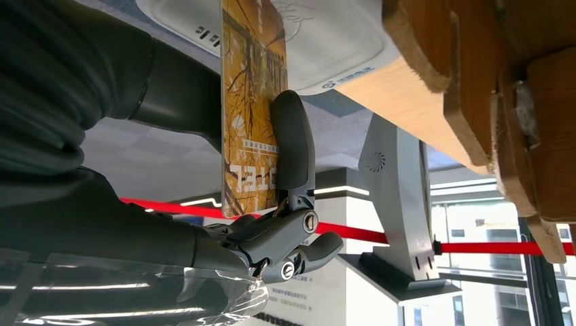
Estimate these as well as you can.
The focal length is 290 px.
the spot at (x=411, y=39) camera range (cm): 5.6
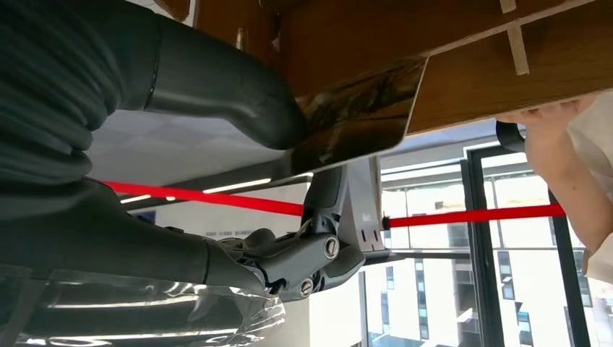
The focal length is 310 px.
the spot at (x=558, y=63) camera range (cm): 11.5
